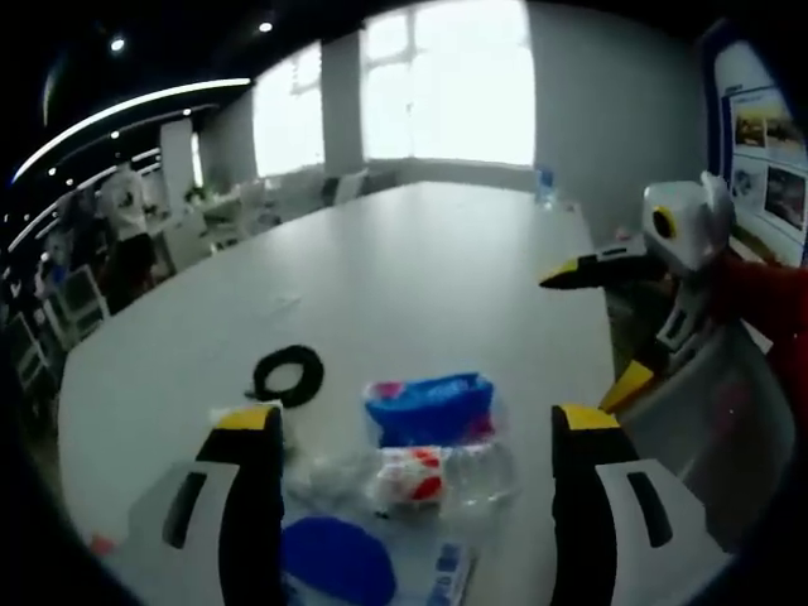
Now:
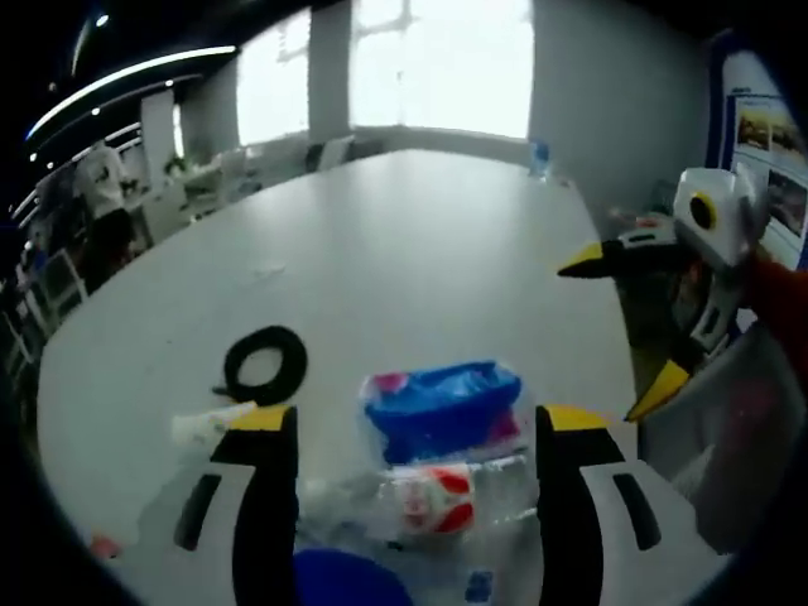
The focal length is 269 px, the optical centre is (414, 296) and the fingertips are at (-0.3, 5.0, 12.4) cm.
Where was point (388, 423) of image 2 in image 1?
[384, 417]
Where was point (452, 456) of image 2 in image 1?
[435, 446]
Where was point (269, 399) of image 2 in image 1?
[291, 402]
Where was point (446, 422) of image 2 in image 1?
[430, 418]
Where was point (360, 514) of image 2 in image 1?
[356, 488]
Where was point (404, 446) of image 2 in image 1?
[396, 435]
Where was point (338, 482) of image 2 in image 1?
[341, 460]
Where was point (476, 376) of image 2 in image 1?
[461, 384]
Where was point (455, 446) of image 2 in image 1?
[436, 437]
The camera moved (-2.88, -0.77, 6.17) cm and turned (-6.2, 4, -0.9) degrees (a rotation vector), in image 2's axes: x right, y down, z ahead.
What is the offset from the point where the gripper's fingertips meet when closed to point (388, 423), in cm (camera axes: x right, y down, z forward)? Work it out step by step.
In image 1: (384, 417)
Lens distortion: small
Corrected for the turn = (384, 417) rotated by (6.2, -4, 0.9) degrees = (365, 384)
Parallax in y = 384 − 423 = -39 px
Pixels from centre = 384 − 296 = 88 px
Depth = (focal length × move down − pixels from centre × move ahead) ÷ parallax = (269 × (-0.77) − 88 × 6.17) ÷ (-39) = (-207.13 − 542.96) ÷ (-39) = -750.09 ÷ (-39) = 19.2 cm
Right of the camera ≈ -2.0 cm
Down from the camera ≈ 9.9 cm
From the fingertips = (right, down, depth) − fingertips = (-2.0, 9.9, 19.2) − (-0.3, 5.0, 12.4) = (-1.7, 4.9, 6.8) cm
Between the fingers? no
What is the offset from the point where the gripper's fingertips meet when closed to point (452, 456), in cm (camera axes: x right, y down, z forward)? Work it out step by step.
In image 1: (435, 446)
Lens distortion: large, but it mostly cancels out here
Corrected for the turn = (435, 446) rotated by (6.2, -4, 0.9) degrees = (414, 410)
Parallax in y = 410 − 456 = -46 px
Pixels from centre = 410 − 296 = 114 px
Depth = (focal length × move down − pixels from centre × move ahead) ÷ parallax = (269 × (-0.77) − 114 × 6.17) ÷ (-46) = (-207.13 − 703.38) ÷ (-46) = -910.51 ÷ (-46) = 19.8 cm
Right of the camera ≈ 3.2 cm
Down from the camera ≈ 13.6 cm
From the fingertips = (right, down, depth) − fingertips = (3.2, 13.6, 19.8) − (-0.3, 5.0, 12.4) = (3.5, 8.6, 7.4) cm
Between the fingers? no
